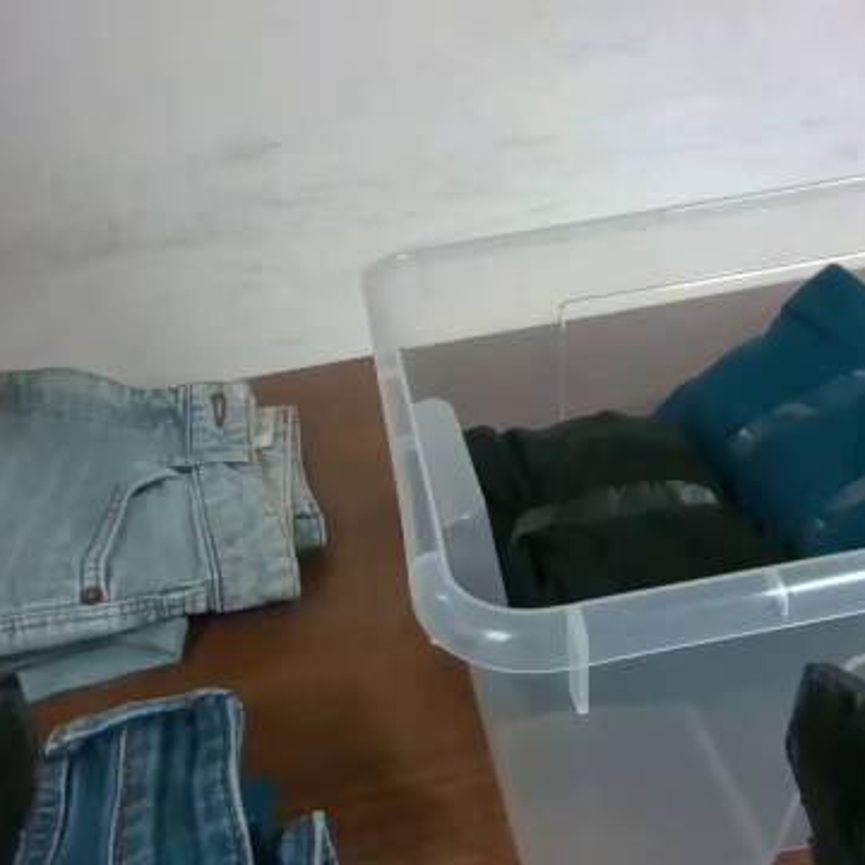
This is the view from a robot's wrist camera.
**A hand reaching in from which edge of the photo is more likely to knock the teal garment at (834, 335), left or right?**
Right.

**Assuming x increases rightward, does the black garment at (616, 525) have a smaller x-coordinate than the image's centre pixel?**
No.

